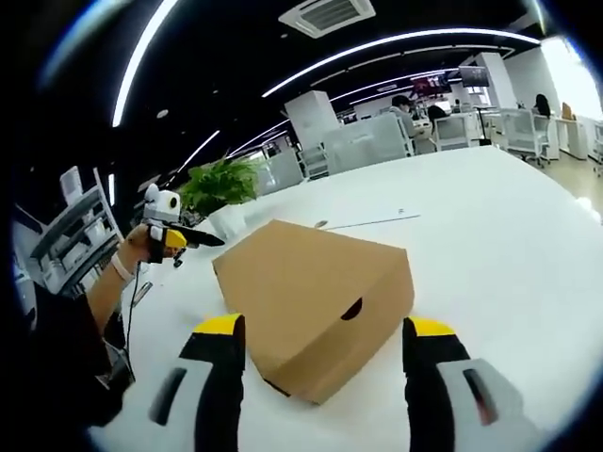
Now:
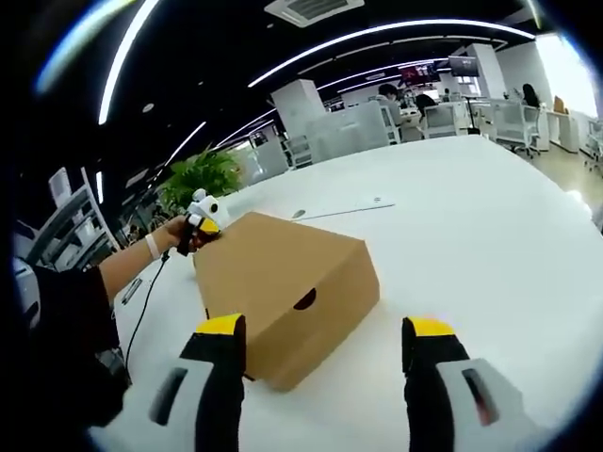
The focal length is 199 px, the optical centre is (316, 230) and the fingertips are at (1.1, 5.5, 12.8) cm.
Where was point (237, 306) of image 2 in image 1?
[272, 316]
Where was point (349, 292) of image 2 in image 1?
[389, 301]
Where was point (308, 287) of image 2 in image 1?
[354, 297]
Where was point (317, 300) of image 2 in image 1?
[362, 310]
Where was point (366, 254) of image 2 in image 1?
[406, 263]
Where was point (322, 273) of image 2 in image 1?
[367, 283]
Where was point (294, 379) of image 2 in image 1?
[327, 393]
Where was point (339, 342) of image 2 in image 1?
[373, 353]
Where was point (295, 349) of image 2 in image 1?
[336, 361]
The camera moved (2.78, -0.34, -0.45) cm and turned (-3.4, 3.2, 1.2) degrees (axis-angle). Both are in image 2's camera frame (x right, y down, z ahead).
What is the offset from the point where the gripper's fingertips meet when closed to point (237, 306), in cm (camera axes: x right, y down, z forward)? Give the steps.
In image 1: (272, 316)
Lens distortion: too large to triangulate
Depth by eye ≈ 16.0 cm
Right of the camera ≈ -7.1 cm
Down from the camera ≈ 6.9 cm
Offset = (right, down, depth) − fingertips = (-7.1, 6.9, 16.0) − (1.1, 5.5, 12.8) = (-8.2, 1.4, 3.2) cm
Between the fingers? no
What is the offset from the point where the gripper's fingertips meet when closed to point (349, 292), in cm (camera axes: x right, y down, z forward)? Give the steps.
In image 1: (389, 301)
Lens distortion: too large to triangulate
Depth by eye ≈ 17.1 cm
Right of the camera ≈ 3.0 cm
Down from the camera ≈ 5.6 cm
Offset = (right, down, depth) − fingertips = (3.0, 5.6, 17.1) − (1.1, 5.5, 12.8) = (1.9, 0.1, 4.3) cm
Between the fingers? no
